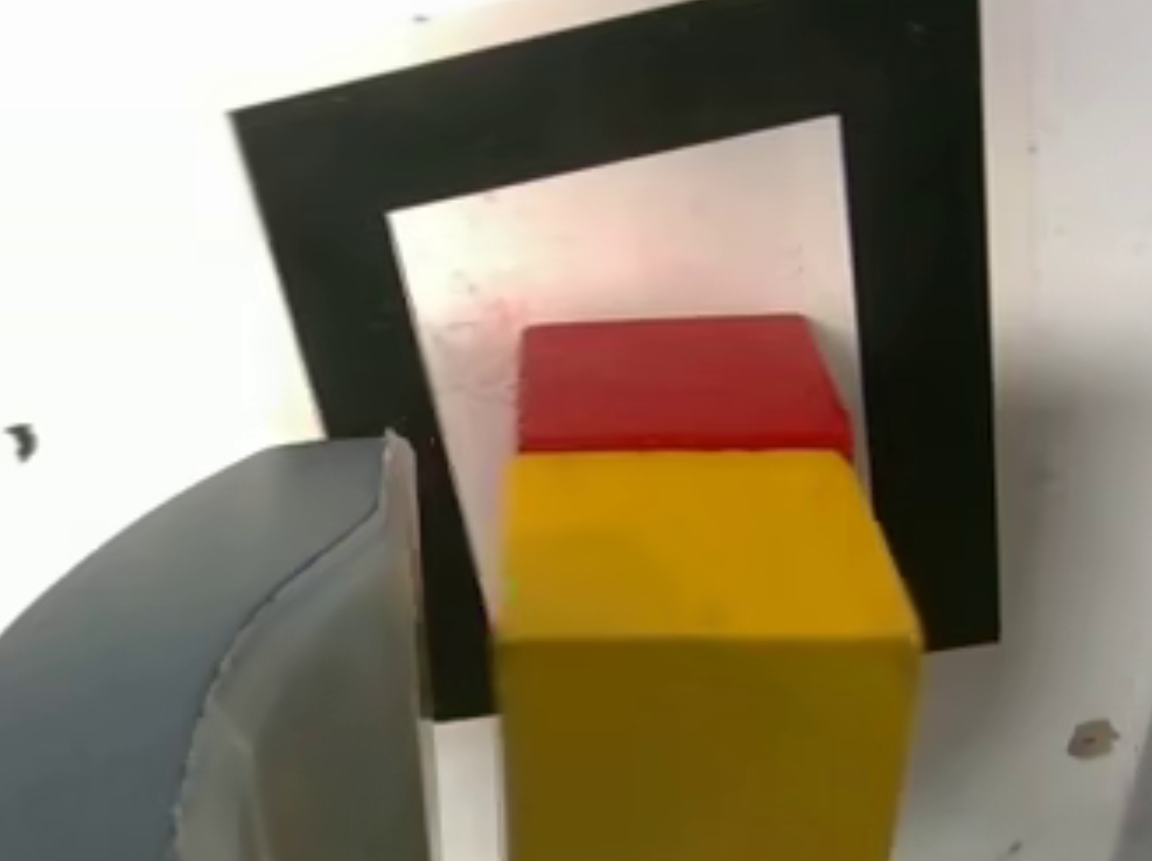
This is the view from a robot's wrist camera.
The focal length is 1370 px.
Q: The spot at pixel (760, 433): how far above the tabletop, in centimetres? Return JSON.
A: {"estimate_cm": 4.3}
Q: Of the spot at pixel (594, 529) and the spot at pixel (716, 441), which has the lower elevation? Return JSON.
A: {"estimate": "spot at pixel (716, 441)"}
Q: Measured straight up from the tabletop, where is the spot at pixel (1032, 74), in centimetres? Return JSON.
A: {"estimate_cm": 0.0}
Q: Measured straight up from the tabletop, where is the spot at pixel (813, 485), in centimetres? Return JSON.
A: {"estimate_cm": 5.4}
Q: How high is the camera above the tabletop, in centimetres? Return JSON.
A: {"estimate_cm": 18.9}
